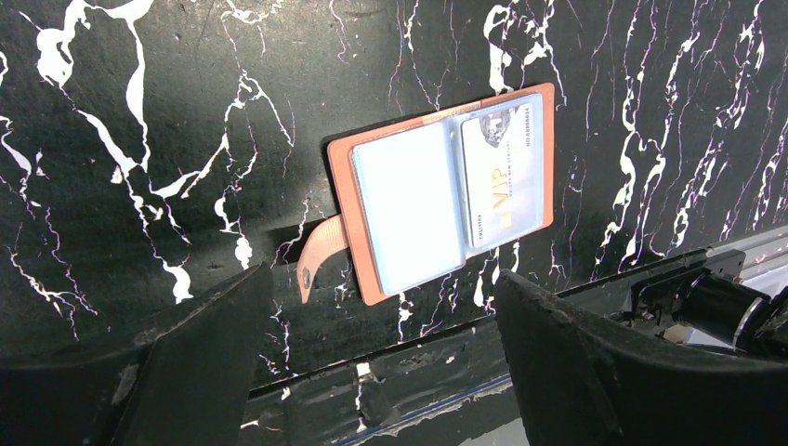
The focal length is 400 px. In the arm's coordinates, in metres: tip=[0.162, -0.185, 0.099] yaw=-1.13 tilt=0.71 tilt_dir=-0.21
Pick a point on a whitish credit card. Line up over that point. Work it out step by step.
Whitish credit card: pixel (502, 135)
Spot straight below the gripper: (311, 213)
Error right in the picture ≈ 0.119 m
Error up in the picture ≈ 0.038 m
Picture right, in the arm's axes = (cos(yaw), sin(yaw)) = (cos(-1.13), sin(-1.13)) = (0.427, -0.904)
Picture up, in the arm's axes = (-sin(yaw), cos(yaw)) = (0.904, 0.427)
Move = error right × picture right + error up × picture up = 0.119 × (0.427, -0.904) + 0.038 × (0.904, 0.427) = (0.085, -0.091) m
New position = tip + move = (0.162, -0.185) + (0.085, -0.091) = (0.247, -0.276) m
Length of the move = √(0.085² + (-0.091)²) = 0.125 m
Lined up already (within 0.02 m)? 0.125 ≥ 0.02, so no
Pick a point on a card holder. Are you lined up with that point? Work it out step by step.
Card holder: pixel (444, 174)
Spot straight below the gripper: (311, 213)
Error right in the picture ≈ 0.080 m
Error up in the picture ≈ 0.017 m
Picture right, in the arm's axes = (cos(yaw), sin(yaw)) = (cos(-1.13), sin(-1.13)) = (0.427, -0.904)
Picture up, in the arm's axes = (-sin(yaw), cos(yaw)) = (0.904, 0.427)
Move = error right × picture right + error up × picture up = 0.080 × (0.427, -0.904) + 0.017 × (0.904, 0.427) = (0.050, -0.065) m
New position = tip + move = (0.162, -0.185) + (0.050, -0.065) = (0.212, -0.250) m
Length of the move = √(0.050² + (-0.065)²) = 0.082 m
Lined up (within 0.02 m)? 0.082 ≥ 0.02, so no
